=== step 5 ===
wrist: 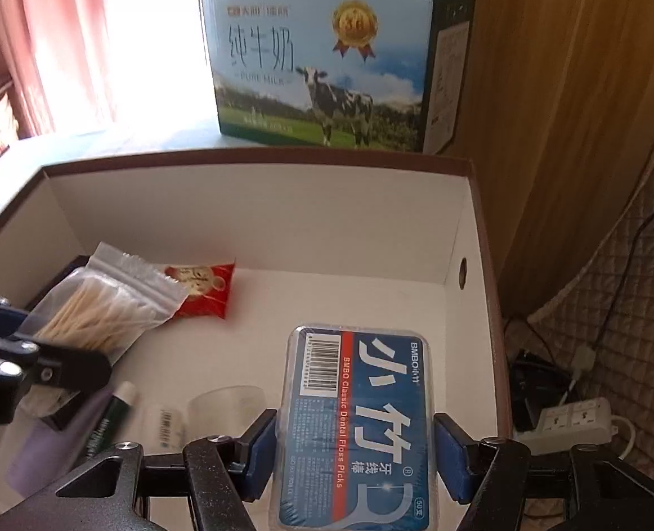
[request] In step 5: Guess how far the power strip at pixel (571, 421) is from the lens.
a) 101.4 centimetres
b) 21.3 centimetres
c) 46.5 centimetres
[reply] c) 46.5 centimetres
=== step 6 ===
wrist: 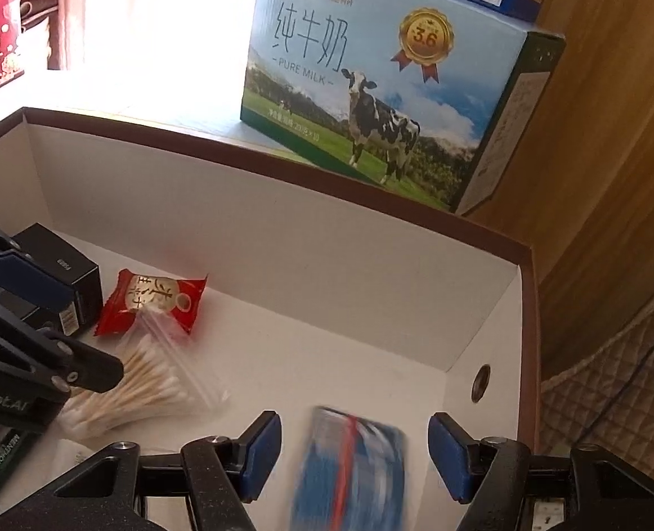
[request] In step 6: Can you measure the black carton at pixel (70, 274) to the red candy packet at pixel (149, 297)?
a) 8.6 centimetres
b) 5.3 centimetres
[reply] b) 5.3 centimetres
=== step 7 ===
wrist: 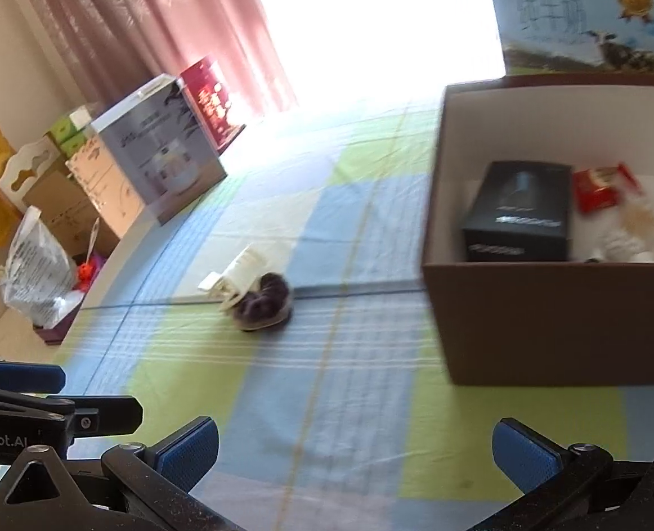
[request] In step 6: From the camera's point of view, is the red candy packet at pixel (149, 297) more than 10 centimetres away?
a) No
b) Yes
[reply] b) Yes
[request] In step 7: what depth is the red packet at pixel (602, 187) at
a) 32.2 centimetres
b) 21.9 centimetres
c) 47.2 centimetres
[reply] a) 32.2 centimetres
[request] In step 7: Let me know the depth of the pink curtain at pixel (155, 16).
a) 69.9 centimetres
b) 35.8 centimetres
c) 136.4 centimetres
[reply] c) 136.4 centimetres
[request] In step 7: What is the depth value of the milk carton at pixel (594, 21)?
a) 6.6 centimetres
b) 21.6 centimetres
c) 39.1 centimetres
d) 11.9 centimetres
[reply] c) 39.1 centimetres
